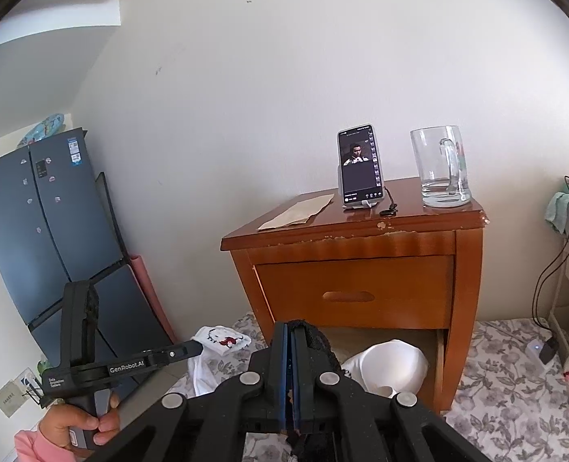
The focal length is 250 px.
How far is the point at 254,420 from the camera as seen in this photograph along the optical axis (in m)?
0.061

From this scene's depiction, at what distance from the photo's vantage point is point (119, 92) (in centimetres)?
105.7

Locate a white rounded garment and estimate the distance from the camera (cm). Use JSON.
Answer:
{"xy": [390, 366], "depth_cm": 34.7}

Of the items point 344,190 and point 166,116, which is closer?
point 344,190

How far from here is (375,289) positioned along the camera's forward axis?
39.2cm

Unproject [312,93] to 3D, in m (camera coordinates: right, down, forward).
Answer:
(0.084, -0.420, 0.671)

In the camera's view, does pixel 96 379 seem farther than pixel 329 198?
No

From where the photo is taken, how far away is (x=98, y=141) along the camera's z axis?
1.304 meters

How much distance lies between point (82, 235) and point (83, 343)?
1.455 m

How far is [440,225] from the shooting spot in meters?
0.284

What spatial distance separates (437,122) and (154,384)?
1955 mm

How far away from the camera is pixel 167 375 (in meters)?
1.331

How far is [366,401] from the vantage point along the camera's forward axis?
0.060m

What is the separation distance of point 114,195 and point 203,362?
161.3 cm

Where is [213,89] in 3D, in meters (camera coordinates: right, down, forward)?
(-0.263, -0.547, 0.814)

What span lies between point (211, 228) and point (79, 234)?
36.22 inches

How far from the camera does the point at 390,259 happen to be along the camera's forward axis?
1.182ft

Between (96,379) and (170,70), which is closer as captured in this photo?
(96,379)
